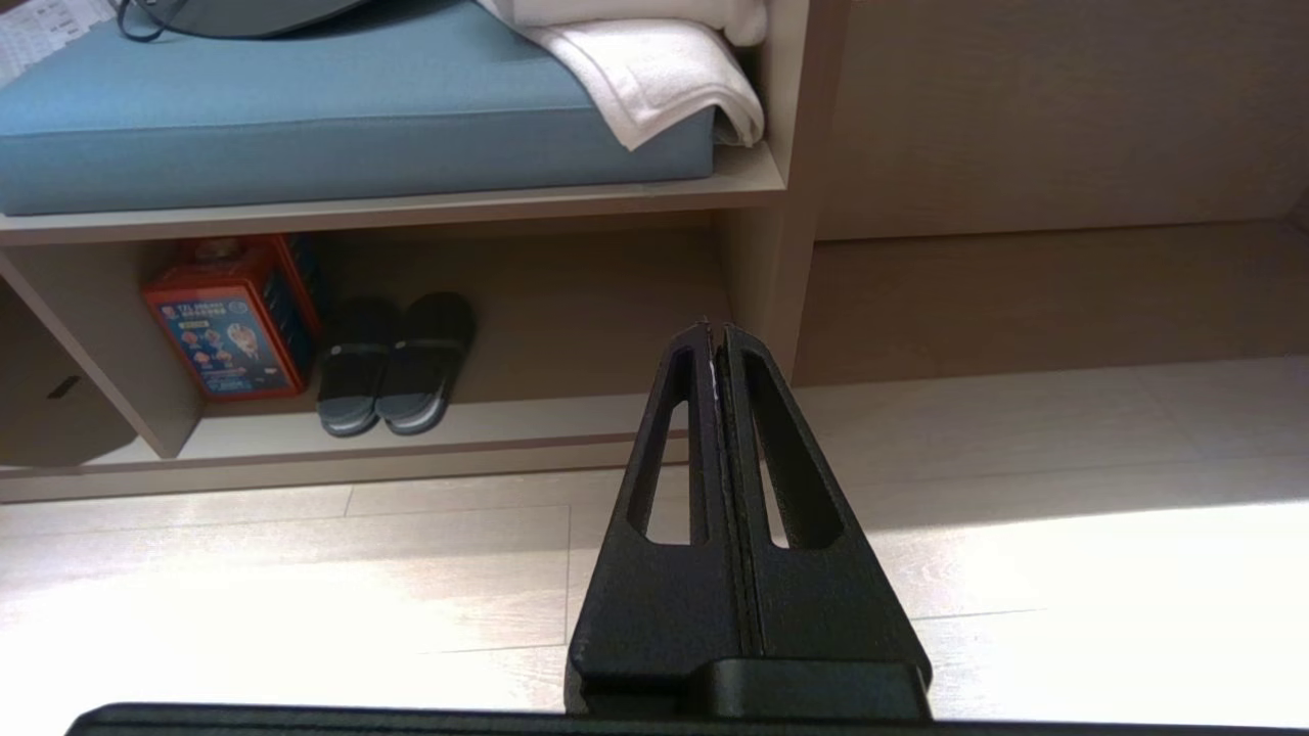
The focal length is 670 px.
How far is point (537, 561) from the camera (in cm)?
85.0
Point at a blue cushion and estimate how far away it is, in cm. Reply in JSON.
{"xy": [397, 103], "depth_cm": 62.5}
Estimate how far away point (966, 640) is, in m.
0.767
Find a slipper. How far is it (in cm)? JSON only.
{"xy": [438, 325], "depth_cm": 101.6}
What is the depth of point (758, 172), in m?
0.687
